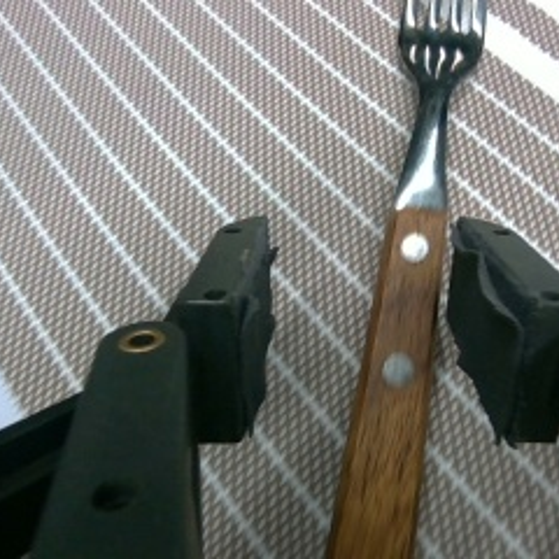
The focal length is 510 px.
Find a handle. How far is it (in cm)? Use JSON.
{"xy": [373, 520], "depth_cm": 9.3}
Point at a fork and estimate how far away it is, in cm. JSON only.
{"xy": [443, 24], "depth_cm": 14.2}
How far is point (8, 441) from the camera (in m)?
0.064
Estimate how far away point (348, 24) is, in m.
0.150
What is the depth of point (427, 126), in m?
0.130
